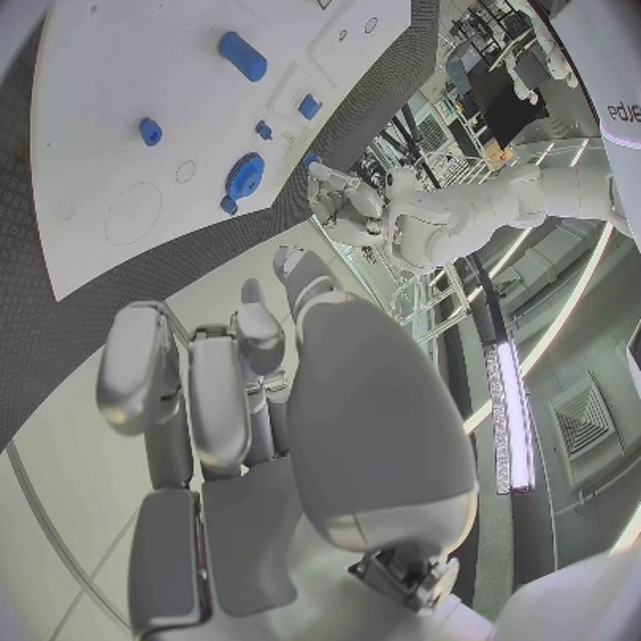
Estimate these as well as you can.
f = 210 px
the depth at the surface at 200,205?
A: 23.8 centimetres
B: 39.2 centimetres
C: 64.4 centimetres
A: 23.8 centimetres
Can you tell if the surface at 235,210 is more than 14 centimetres away from the camera?
A: No
B: Yes
B: Yes
Range to the surface at 261,127?
A: 7.3 centimetres
B: 4.3 centimetres
C: 12.4 centimetres
D: 21.1 centimetres
D: 21.1 centimetres
How long would a straight line from the surface at 261,127 to the surface at 475,375 be?
A: 654.5 centimetres
B: 299.2 centimetres
B: 299.2 centimetres
